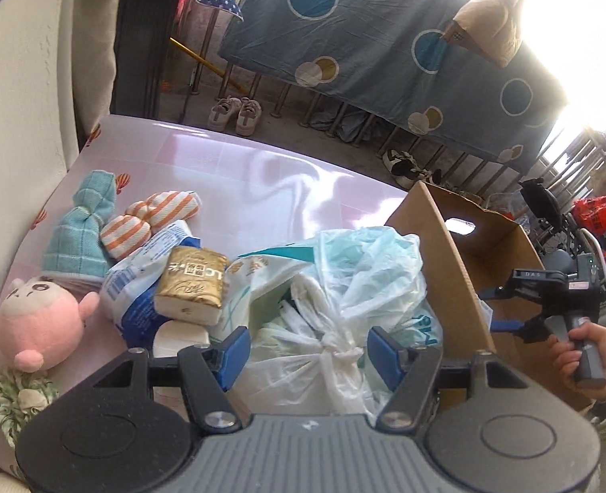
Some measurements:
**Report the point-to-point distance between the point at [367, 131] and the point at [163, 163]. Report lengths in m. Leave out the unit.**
1.29

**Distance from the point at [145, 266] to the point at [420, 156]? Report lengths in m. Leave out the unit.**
1.58

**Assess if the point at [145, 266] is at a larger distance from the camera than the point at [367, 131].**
No

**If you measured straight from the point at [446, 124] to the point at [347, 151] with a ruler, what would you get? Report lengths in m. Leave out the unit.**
0.53

